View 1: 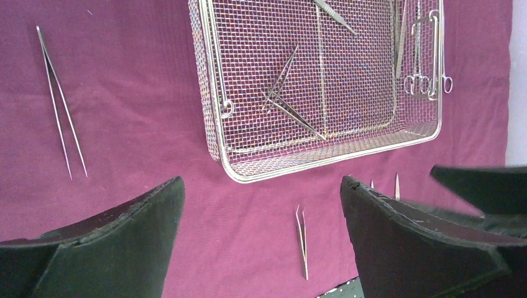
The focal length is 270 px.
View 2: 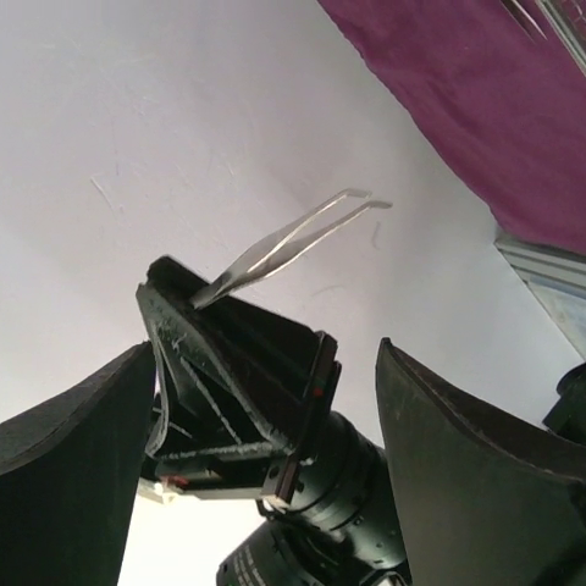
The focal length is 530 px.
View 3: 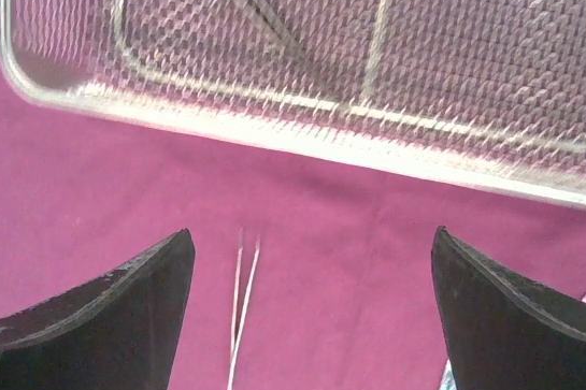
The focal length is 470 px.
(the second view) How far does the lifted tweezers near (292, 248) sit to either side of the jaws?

right 0.8 centimeters

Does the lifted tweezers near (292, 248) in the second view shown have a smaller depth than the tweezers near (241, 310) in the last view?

yep

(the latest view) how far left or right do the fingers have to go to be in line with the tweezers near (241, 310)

left 4.8 centimeters

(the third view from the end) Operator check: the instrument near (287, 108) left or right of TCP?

right

